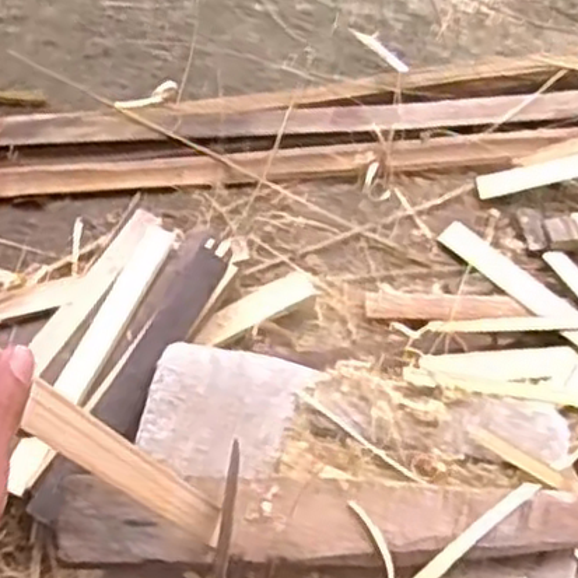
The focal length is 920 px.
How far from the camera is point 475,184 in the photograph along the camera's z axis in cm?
79.4

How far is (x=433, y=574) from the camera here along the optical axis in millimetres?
541

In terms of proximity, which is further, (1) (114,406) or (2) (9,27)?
(2) (9,27)

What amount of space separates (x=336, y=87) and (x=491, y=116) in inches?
5.43

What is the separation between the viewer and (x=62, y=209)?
0.79 meters

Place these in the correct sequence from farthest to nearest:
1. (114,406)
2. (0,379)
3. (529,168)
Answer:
(529,168) > (114,406) > (0,379)

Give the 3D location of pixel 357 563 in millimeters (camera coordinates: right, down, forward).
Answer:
(40, 162, 541)

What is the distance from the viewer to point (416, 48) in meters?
0.87

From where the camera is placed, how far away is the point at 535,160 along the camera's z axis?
2.590 ft

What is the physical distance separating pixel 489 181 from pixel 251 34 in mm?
264

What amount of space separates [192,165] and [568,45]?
372 mm

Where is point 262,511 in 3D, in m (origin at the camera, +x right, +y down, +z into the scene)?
(-0.016, 0.134, 0.550)

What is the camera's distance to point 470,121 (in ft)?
2.65

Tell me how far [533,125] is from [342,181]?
0.570 ft

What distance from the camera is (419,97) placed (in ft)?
2.69

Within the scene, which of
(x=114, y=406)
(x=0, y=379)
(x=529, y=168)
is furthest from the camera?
(x=529, y=168)

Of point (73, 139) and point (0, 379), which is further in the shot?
point (73, 139)

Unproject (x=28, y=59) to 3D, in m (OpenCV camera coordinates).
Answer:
(-0.239, -0.210, 0.836)

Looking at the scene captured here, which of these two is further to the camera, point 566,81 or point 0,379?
point 566,81

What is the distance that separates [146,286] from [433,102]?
1.033ft

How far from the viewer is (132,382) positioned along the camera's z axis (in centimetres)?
65.3

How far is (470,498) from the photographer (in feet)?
1.88

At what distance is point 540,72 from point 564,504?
0.43m
